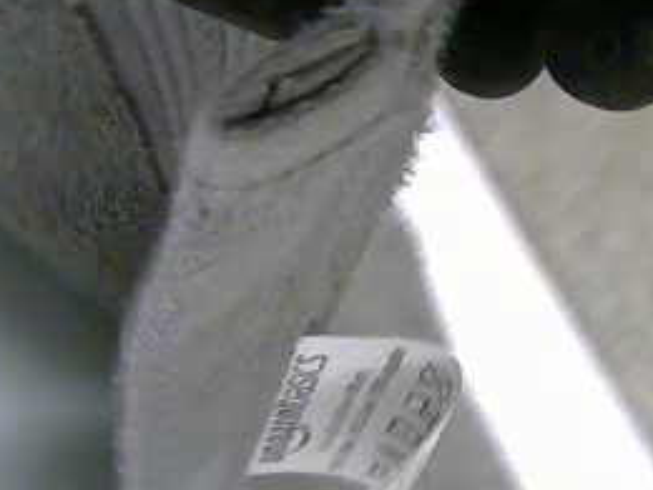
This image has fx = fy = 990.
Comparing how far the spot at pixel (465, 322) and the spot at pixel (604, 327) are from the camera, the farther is the spot at pixel (604, 327).
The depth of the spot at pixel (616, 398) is 58.9 centimetres.
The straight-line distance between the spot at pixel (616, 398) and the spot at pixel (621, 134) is 16.3 centimetres.
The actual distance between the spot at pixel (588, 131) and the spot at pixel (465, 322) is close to 18.5 centimetres.
